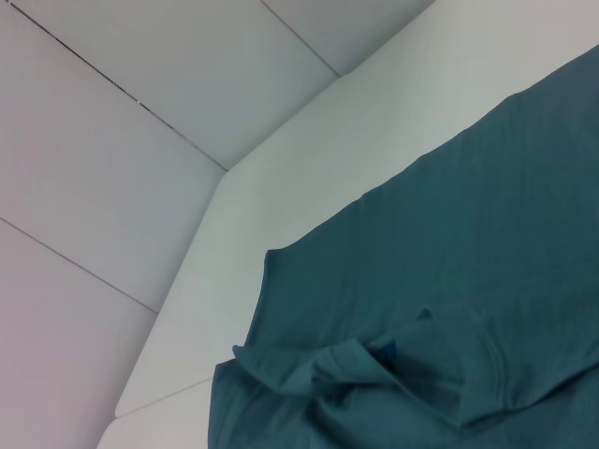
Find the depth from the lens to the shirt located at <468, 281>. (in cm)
It's about 44.6 cm away.
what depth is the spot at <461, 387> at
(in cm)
The spot at <461, 387> sits about 38.7 cm away.
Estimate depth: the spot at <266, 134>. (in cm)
115.0 cm.
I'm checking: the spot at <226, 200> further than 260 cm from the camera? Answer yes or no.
no
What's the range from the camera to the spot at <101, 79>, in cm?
Estimated at 110.7 cm.
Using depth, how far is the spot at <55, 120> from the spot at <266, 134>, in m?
roughly 0.390 m
